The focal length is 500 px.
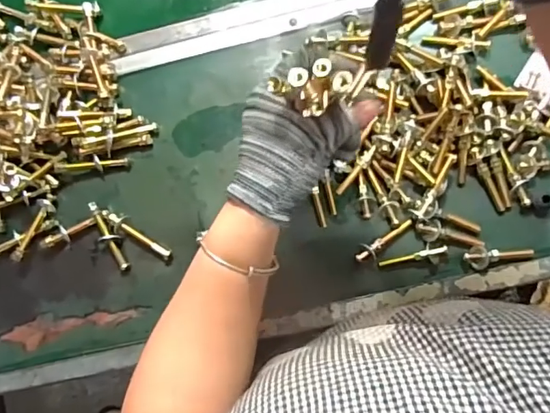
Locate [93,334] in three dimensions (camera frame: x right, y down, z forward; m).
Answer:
(-0.180, 0.127, 0.491)

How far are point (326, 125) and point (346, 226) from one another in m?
0.161

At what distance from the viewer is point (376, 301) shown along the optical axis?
46.4cm

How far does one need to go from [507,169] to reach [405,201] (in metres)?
0.098

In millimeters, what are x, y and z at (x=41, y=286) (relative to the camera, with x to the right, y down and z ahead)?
(-235, 81, 499)

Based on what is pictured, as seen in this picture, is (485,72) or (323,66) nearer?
(323,66)

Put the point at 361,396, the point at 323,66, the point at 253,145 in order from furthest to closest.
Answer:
1. the point at 253,145
2. the point at 323,66
3. the point at 361,396

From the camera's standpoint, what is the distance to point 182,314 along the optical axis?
356 millimetres

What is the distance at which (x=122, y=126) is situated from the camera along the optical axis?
486mm

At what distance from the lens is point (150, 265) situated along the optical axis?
1.604ft

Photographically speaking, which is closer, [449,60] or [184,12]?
[449,60]

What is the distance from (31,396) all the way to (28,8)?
1039mm

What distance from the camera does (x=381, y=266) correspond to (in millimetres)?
469

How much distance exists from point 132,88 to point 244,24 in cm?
13.1

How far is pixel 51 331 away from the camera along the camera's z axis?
495 mm

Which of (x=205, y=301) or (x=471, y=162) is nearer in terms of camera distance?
(x=205, y=301)

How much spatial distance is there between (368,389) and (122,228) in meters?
0.309

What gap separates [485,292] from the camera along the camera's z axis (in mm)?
456

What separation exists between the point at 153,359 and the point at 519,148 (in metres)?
0.369

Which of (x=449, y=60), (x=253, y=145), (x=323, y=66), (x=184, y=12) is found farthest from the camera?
(x=184, y=12)

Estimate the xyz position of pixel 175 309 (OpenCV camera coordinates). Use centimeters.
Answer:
(-7.3, 7.5, 36.3)

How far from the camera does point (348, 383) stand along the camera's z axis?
0.854ft

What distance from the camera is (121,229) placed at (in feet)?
1.579
